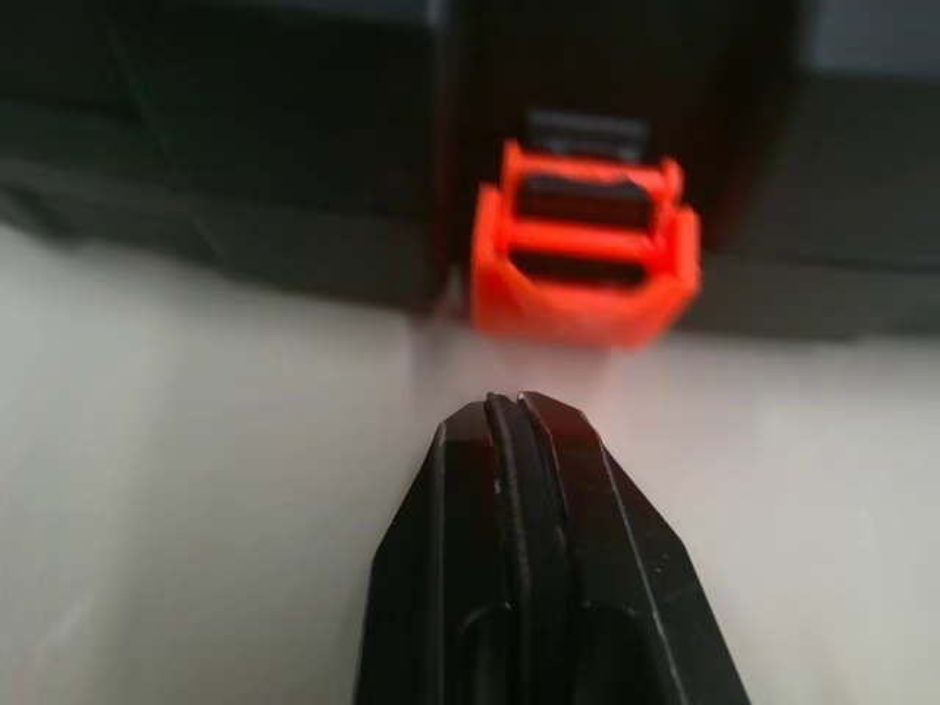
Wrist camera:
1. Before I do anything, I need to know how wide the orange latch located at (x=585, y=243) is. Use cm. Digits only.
2.8
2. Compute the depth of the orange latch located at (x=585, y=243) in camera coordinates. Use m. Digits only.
0.075
